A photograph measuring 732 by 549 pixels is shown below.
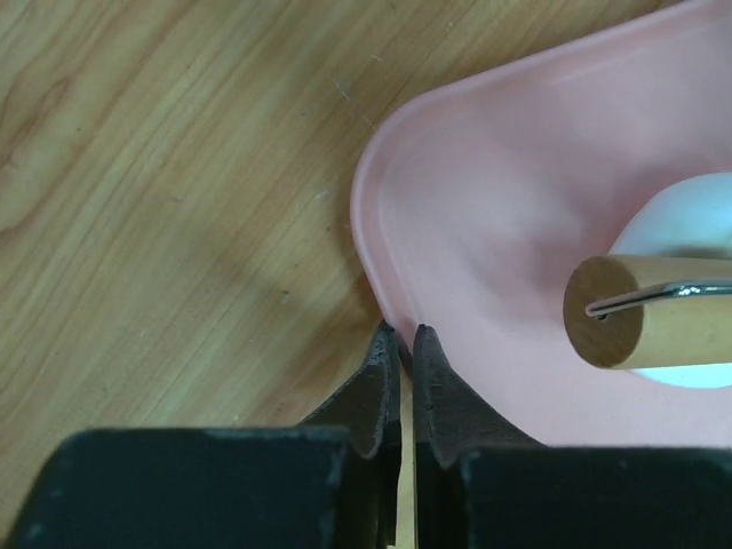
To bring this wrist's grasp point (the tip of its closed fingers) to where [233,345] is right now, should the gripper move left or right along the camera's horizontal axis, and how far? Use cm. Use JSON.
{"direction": "left", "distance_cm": 5.2}

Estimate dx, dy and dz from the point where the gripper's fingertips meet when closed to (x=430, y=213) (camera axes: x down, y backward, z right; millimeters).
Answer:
(-37, -1, 7)

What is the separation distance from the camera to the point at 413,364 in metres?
0.110

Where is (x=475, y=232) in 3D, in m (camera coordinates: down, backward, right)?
(-0.013, -0.152, 0.034)

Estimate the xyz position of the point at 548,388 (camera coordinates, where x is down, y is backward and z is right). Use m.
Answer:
(0.039, -0.163, 0.063)

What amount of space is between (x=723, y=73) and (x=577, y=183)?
0.064m

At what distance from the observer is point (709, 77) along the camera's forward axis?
6.04 inches

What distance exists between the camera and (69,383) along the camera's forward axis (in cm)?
14.7

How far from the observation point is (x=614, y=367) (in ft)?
0.382

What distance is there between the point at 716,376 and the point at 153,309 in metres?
0.172

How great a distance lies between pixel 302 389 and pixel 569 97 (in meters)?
0.123

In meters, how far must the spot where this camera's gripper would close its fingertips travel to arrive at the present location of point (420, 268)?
0.021

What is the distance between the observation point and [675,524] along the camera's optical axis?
29 millimetres

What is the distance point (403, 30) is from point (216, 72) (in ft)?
0.176

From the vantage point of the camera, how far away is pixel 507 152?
150 millimetres

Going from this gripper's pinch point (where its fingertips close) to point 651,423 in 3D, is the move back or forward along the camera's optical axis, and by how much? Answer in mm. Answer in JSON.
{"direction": "forward", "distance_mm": 23}

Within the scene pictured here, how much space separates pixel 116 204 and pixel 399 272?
8.1 cm

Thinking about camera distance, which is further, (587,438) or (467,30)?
(587,438)

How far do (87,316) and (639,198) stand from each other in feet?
0.568

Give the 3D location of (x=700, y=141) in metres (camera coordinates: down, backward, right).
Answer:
(-0.045, -0.156, 0.113)

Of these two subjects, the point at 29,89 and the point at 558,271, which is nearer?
the point at 29,89

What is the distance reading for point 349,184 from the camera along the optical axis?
0.148 metres

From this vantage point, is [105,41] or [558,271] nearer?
[105,41]

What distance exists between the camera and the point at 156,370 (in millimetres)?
150

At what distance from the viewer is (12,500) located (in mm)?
150
